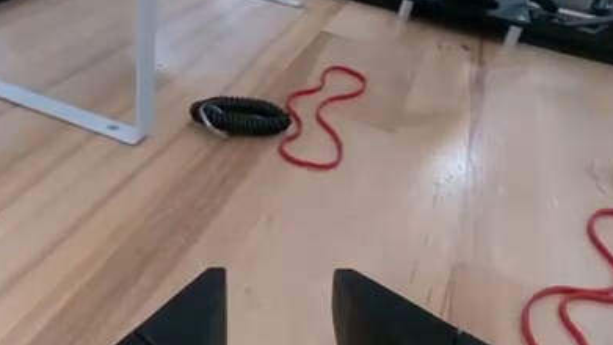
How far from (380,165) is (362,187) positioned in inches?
1.10

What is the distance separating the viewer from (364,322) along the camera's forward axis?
86 millimetres

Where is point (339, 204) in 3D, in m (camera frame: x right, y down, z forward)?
(0.016, 0.017, 0.267)

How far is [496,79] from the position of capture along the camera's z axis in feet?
1.492

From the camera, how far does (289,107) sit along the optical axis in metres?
0.342

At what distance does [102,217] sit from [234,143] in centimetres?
9.6

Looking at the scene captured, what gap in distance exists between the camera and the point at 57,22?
39.2 cm

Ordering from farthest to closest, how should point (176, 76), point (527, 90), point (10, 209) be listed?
point (527, 90), point (176, 76), point (10, 209)

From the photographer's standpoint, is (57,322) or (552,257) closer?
(57,322)

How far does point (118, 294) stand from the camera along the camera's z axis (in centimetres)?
18.9

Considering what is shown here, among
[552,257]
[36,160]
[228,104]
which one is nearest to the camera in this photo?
[36,160]

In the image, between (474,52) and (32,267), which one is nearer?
(32,267)

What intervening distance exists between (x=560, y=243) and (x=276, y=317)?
16.3 centimetres

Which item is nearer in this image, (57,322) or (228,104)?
(57,322)

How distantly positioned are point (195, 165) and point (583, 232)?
21.1 centimetres

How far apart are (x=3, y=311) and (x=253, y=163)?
0.148 metres

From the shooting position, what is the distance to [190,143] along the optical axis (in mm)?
286

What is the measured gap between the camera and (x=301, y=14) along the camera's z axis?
50.6 cm

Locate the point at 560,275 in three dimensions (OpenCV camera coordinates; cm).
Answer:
(12.0, 5.0, 25.7)

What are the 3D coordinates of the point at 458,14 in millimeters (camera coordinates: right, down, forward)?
(151, -159, 552)

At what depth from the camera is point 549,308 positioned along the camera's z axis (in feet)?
0.771

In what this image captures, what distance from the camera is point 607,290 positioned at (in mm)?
252

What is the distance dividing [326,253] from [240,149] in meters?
0.089
